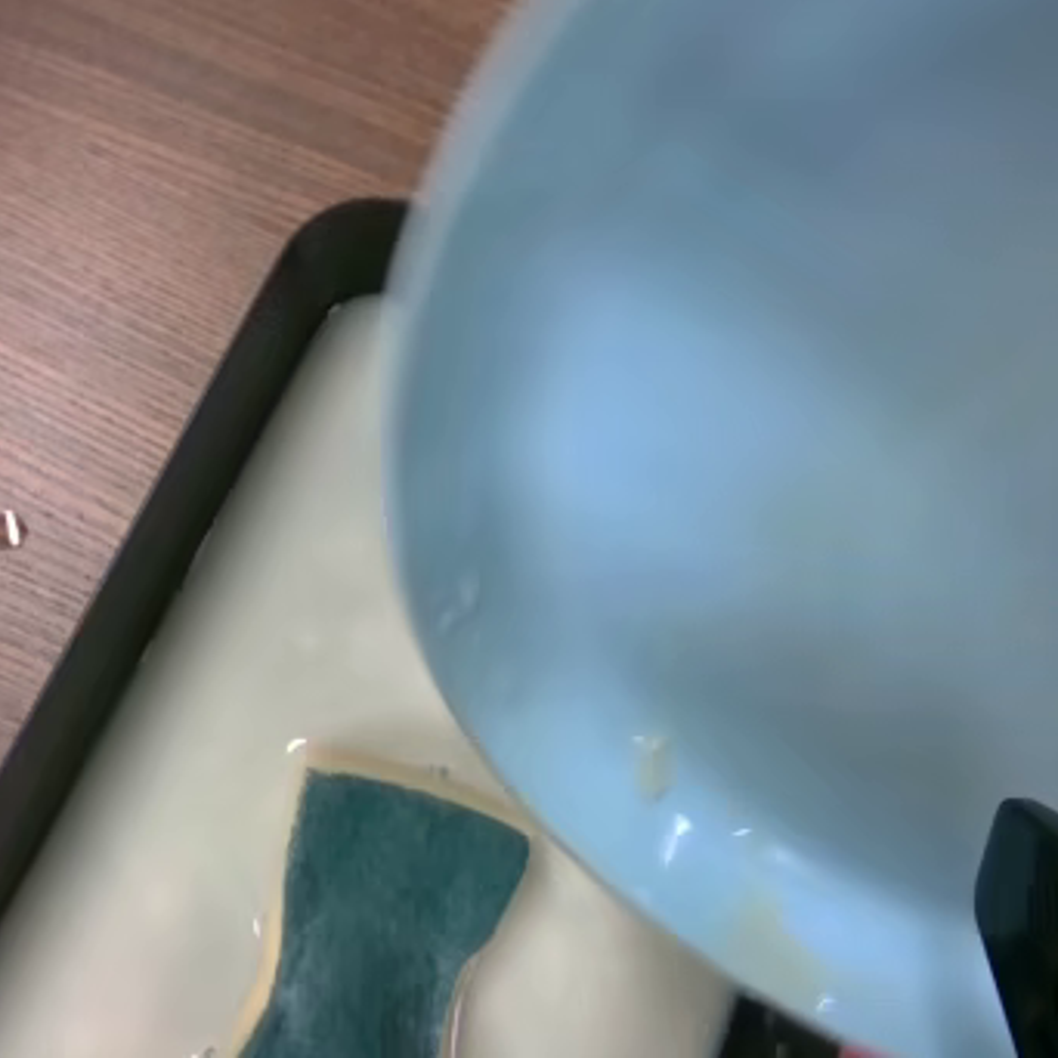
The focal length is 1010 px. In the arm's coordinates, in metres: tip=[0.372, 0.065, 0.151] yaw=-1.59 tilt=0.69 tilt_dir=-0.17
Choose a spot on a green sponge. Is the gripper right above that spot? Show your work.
Green sponge: at (406, 855)
Where the gripper would land: (400, 781)
Offset right in the picture: about 0.001 m
Offset up in the picture: about -0.018 m
Picture right, in the arm's axes = (cos(yaw), sin(yaw)) = (cos(-1.59), sin(-1.59)) = (-0.019, -1.000)
Picture up, in the arm's axes = (-sin(yaw), cos(yaw)) = (1.000, -0.019)
Move = offset right * picture right + offset up * picture up = 0.001 * (-0.019, -1.000) + (-0.018) * (1.000, -0.019) = (-0.018, -0.001) m
Target = tip + move = (0.372, 0.065) + (-0.018, -0.001) = (0.354, 0.064) m
Distance to move = sqrt((-0.018)^2 + (-0.001)^2) = 0.018 m
Lined up (within 0.02 m)? 0.018 < 0.02, so yes
